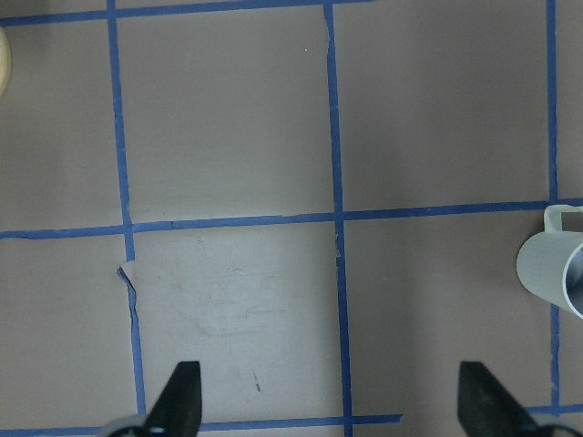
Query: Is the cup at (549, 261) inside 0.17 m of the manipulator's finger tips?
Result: no
